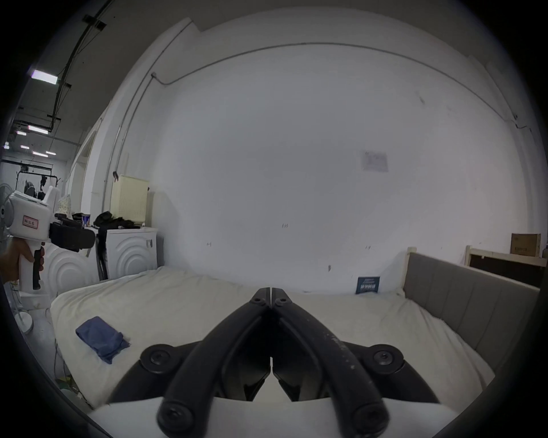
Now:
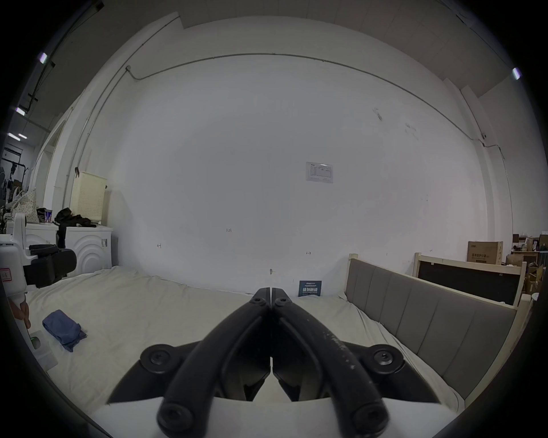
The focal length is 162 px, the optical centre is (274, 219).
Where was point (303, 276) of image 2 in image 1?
[362, 272]
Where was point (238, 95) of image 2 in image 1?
[277, 87]
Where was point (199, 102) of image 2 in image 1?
[237, 98]
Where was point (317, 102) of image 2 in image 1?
[360, 89]
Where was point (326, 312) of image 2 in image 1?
[387, 310]
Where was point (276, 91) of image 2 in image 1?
[316, 80]
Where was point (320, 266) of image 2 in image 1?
[379, 261]
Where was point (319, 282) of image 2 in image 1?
[377, 278]
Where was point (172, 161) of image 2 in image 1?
[217, 158]
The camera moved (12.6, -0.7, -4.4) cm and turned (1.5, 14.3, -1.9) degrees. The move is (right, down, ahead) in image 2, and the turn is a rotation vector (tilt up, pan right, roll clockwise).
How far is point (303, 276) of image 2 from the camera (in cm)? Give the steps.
Same point in image 1: (362, 272)
Lens distortion: too large to triangulate
Estimated depth ≈ 116.8 cm
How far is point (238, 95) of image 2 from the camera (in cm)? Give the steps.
Same point in image 1: (277, 87)
Lens distortion: too large to triangulate
Estimated depth ≈ 126.4 cm
